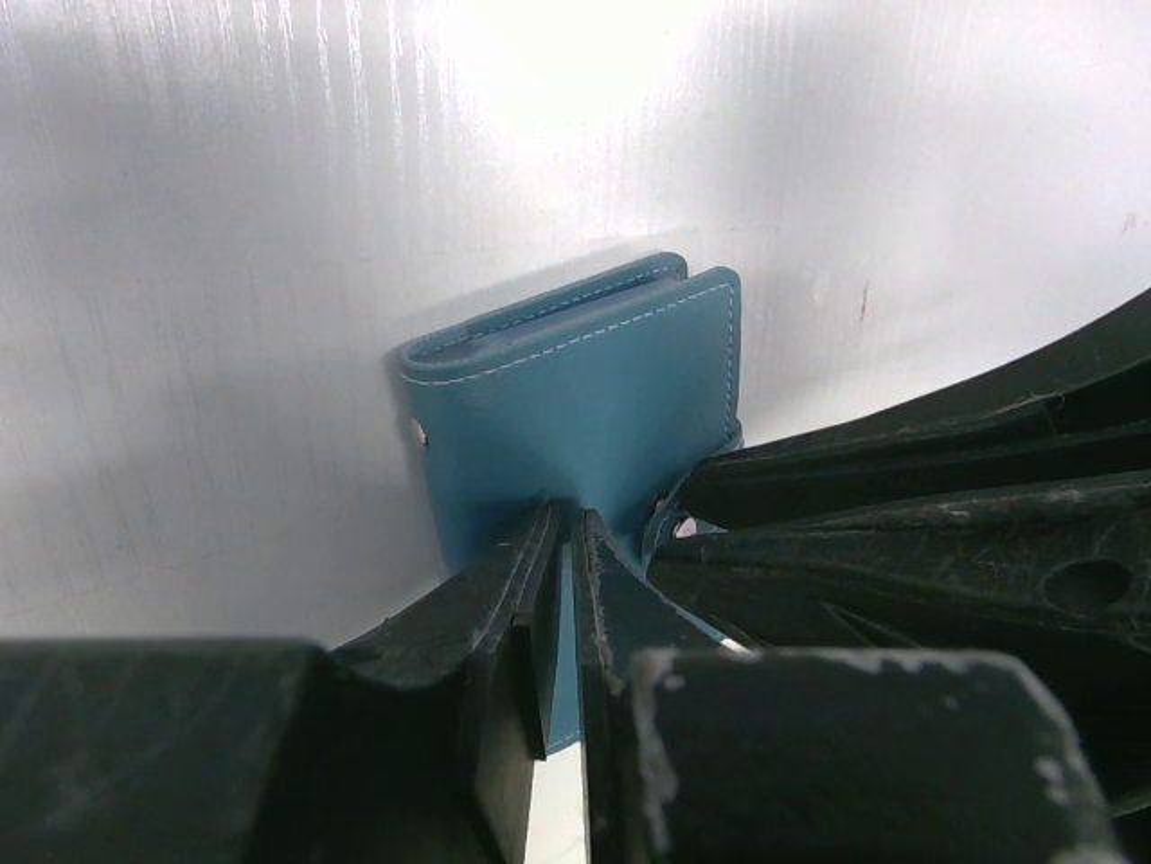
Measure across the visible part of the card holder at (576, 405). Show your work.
Physical size ~ 6.0 cm
Edge pixels: (561, 288), (619, 542)
Size in the image = sqrt((619 - 561)**2 + (542 - 288)**2) = 261 px
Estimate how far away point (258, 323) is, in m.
0.116
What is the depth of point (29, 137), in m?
0.092
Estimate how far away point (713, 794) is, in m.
0.030
